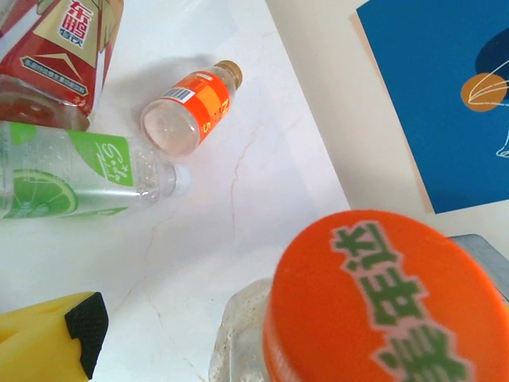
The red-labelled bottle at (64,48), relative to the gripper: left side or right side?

Left

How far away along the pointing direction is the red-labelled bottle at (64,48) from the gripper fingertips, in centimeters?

15.6 cm

